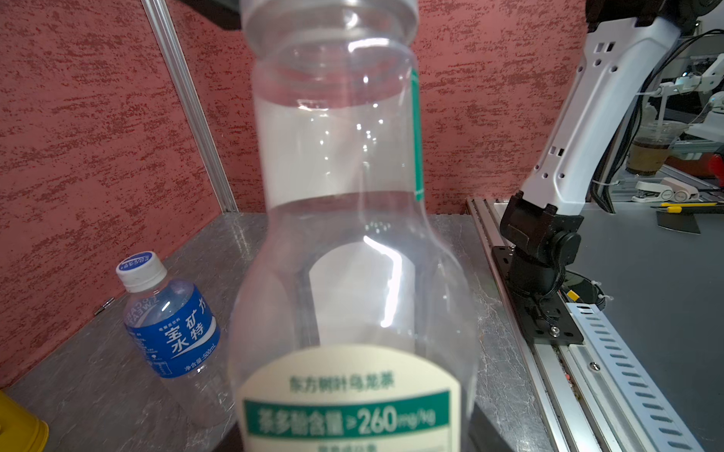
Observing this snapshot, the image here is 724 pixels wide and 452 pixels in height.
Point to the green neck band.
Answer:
[417, 140]

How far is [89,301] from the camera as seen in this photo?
0.495 m

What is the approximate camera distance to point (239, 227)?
0.703 metres

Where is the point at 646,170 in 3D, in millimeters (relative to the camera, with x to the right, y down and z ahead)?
(742, -137, 674)

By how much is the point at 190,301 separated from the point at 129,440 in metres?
0.204

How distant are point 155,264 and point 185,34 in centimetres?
66.0

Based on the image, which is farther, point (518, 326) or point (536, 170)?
point (518, 326)

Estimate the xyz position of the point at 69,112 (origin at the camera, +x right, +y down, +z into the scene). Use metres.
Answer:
(-0.522, -0.190, 0.457)

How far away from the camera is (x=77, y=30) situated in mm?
465

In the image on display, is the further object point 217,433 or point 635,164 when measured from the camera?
point 635,164

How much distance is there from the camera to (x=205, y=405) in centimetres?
29.5

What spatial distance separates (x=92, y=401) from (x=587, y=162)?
680 mm

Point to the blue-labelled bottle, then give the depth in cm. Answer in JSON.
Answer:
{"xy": [171, 329], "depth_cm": 23.9}

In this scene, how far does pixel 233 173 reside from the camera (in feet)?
2.604

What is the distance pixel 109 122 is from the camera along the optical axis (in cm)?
51.7

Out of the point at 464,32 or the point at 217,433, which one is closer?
the point at 217,433

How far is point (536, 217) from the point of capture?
1.121ft

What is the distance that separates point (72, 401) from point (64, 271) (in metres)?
0.228

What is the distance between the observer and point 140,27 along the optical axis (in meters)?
0.573
